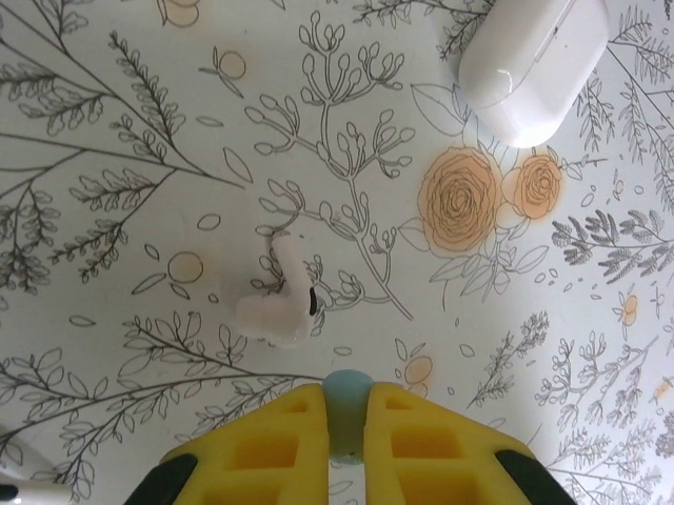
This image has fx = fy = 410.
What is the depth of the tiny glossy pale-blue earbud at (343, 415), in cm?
8.5
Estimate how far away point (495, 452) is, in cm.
6.2
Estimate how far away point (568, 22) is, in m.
0.129
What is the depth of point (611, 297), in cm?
20.7
